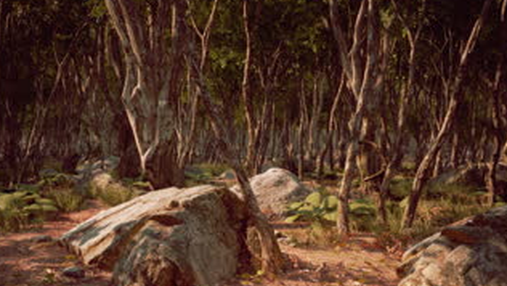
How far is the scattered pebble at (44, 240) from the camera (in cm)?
543.4
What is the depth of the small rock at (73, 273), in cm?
398.1
